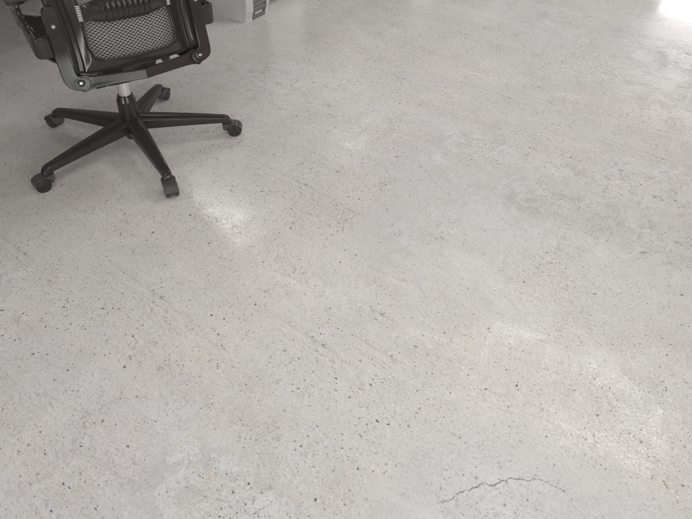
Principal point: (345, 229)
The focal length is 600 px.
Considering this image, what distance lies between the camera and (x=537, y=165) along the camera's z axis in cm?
233

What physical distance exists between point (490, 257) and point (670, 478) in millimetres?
779

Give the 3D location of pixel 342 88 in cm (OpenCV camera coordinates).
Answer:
(-1, -65, 277)

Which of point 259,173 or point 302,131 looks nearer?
point 259,173

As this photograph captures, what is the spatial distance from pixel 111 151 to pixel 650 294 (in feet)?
6.43

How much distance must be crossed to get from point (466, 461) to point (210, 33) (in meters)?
2.62

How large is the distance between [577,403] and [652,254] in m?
0.71

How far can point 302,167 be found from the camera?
7.45 feet

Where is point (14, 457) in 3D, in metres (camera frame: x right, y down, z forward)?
(-0.75, 0.52, 1.35)

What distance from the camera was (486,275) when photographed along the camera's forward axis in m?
1.85

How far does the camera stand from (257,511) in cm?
128

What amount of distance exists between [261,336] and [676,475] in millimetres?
1058

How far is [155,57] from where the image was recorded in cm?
190

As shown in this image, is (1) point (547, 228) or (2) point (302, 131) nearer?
(1) point (547, 228)

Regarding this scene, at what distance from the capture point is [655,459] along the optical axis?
1398 millimetres

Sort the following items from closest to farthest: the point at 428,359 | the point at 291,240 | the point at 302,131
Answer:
the point at 428,359 → the point at 291,240 → the point at 302,131

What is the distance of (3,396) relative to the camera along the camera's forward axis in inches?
57.9

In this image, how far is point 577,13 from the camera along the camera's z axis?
3.62 meters

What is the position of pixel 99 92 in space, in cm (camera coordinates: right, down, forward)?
(-110, -61, 267)

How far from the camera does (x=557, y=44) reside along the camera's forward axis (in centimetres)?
325

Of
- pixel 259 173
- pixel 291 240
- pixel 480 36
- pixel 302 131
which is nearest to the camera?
pixel 291 240

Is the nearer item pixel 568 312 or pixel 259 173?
pixel 568 312

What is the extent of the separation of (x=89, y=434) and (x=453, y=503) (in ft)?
2.78
